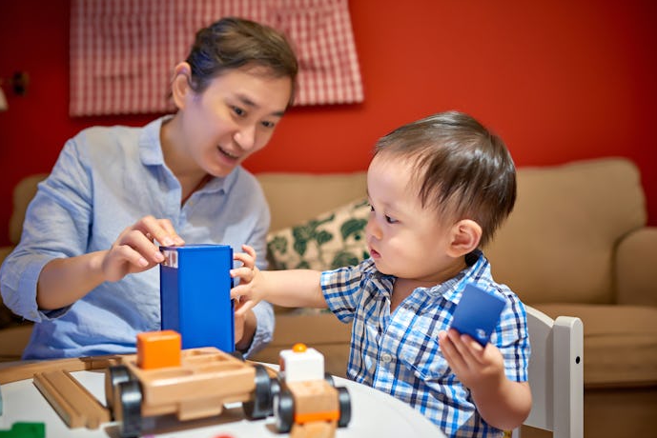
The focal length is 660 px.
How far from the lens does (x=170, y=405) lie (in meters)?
0.69

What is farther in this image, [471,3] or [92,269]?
[471,3]

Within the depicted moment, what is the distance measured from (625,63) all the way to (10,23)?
105 inches

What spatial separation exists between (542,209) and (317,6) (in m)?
1.28

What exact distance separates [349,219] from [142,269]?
53.5 inches

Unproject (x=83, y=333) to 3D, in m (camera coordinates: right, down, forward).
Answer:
(-0.48, 0.23, 1.29)

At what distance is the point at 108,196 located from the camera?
1.37 meters

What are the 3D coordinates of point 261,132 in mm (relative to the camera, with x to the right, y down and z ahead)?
(-150, -194, 1482)

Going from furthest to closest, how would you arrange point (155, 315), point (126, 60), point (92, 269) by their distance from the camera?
point (126, 60)
point (155, 315)
point (92, 269)

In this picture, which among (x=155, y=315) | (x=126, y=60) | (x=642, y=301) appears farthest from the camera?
(x=126, y=60)

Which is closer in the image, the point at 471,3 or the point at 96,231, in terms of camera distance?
the point at 96,231

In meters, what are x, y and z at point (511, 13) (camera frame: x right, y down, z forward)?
(0.79, -0.89, 2.85)

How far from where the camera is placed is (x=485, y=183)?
100 centimetres

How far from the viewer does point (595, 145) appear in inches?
114

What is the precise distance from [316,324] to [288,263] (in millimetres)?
313

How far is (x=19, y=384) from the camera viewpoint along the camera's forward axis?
0.92 m

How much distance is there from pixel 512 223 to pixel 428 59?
87 centimetres

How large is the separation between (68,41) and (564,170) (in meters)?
2.14

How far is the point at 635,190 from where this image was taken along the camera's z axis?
8.36ft

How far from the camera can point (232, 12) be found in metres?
2.81

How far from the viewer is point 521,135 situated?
286 cm

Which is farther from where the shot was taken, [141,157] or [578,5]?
[578,5]

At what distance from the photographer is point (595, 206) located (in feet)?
8.14
